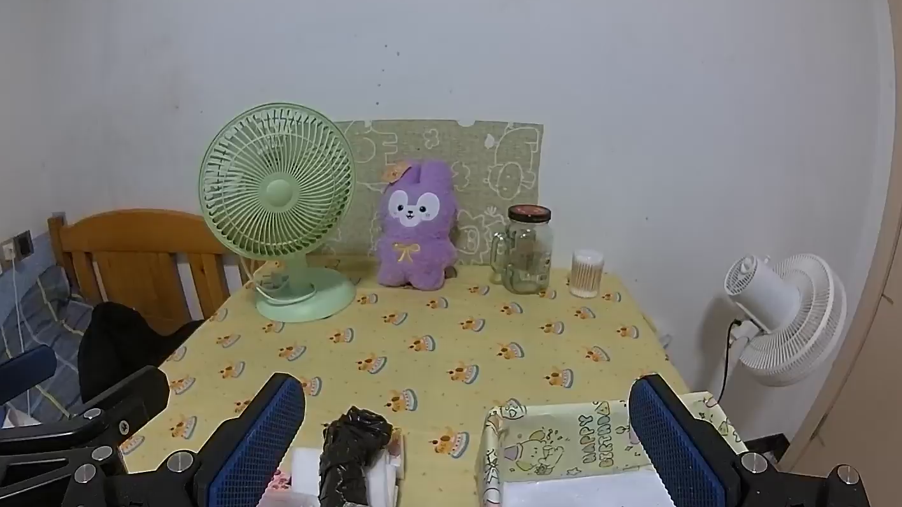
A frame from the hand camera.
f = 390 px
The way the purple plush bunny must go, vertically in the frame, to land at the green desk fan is up.
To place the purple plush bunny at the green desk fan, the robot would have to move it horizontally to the left in the image.
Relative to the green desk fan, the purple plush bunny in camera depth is farther.
